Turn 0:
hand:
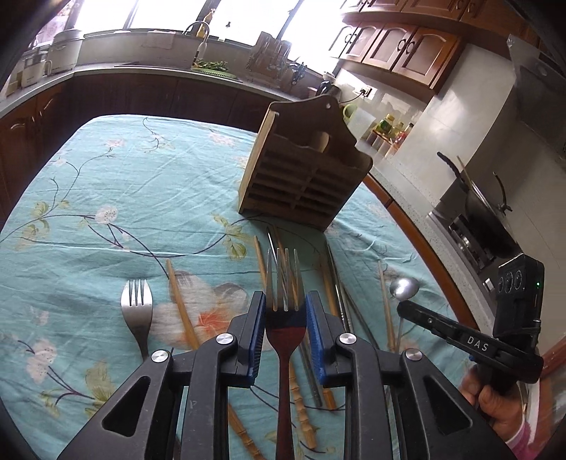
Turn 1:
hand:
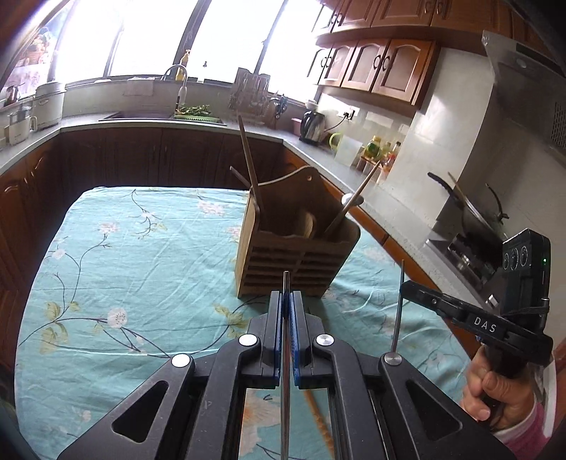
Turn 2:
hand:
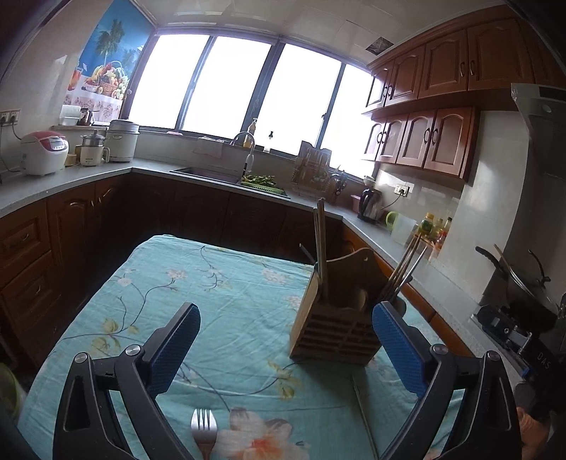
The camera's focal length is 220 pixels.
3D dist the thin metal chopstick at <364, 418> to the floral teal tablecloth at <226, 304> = 28 cm
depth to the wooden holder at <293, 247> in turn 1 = 29 cm
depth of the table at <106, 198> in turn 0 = 23 cm
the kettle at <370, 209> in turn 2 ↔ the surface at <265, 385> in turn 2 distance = 159 cm
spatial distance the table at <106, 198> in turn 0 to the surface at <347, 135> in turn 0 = 36 cm
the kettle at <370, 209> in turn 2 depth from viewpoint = 162 cm
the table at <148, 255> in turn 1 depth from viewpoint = 32 cm
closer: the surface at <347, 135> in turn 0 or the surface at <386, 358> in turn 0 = the surface at <386, 358> in turn 0
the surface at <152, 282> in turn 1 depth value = 29 cm
